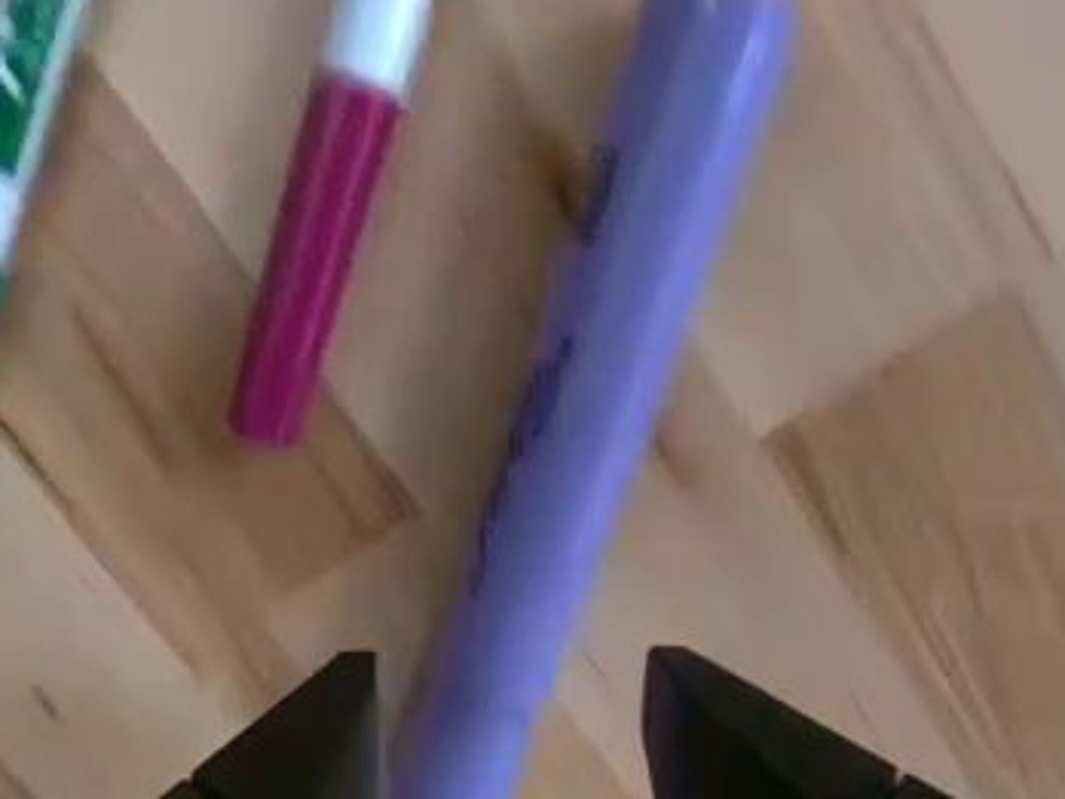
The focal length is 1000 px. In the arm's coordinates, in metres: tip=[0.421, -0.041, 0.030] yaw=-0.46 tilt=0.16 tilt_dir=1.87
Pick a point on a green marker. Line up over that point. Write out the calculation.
Green marker: at (4, 169)
Spot straight below the gripper: (526, 621)
Error right in the image ≈ -0.066 m
Error up in the image ≈ 0.057 m
Image right, in the arm's axes = (cos(yaw), sin(yaw)) = (cos(-0.46), sin(-0.46)) = (0.896, -0.444)
Image up, in the arm's axes = (-sin(yaw), cos(yaw)) = (0.444, 0.896)
Move = error right * image right + error up * image up = -0.066 * (0.896, -0.444) + 0.057 * (0.444, 0.896) = (-0.034, 0.080) m
Target = tip + move = (0.421, -0.041) + (-0.034, 0.080) = (0.387, 0.039) m
Distance to move = sqrt((-0.034)^2 + 0.080^2) = 0.087 m
Lined up already (within 0.02 m)? 0.087 >= 0.02, so no
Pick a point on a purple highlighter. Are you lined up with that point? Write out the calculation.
Purple highlighter: at (705, 71)
Spot straight below the gripper: (526, 621)
Error right in the image ≈ 0.019 m
Error up in the image ≈ 0.066 m
Image right, in the arm's axes = (cos(yaw), sin(yaw)) = (cos(-0.46), sin(-0.46)) = (0.896, -0.444)
Image up, in the arm's axes = (-sin(yaw), cos(yaw)) = (0.444, 0.896)
Move = error right * image right + error up * image up = 0.019 * (0.896, -0.444) + 0.066 * (0.444, 0.896) = (0.046, 0.051) m
Target = tip + move = (0.421, -0.041) + (0.046, 0.051) = (0.467, 0.010) m
Distance to move = sqrt(0.046^2 + 0.051^2) = 0.069 m
Lined up (within 0.02 m)? 0.069 >= 0.02, so no
